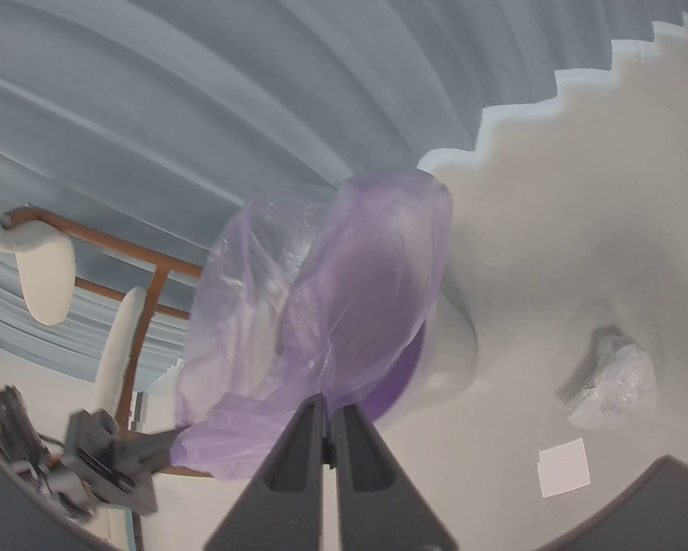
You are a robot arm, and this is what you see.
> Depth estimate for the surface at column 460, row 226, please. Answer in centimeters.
44.2 cm.
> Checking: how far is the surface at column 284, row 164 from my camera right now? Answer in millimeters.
477 mm.
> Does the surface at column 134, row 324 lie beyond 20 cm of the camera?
Yes.
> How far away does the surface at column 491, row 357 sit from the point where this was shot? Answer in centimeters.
32.5 cm.
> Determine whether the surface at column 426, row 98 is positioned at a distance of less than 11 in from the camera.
No.
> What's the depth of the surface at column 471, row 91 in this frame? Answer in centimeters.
38.8 cm.
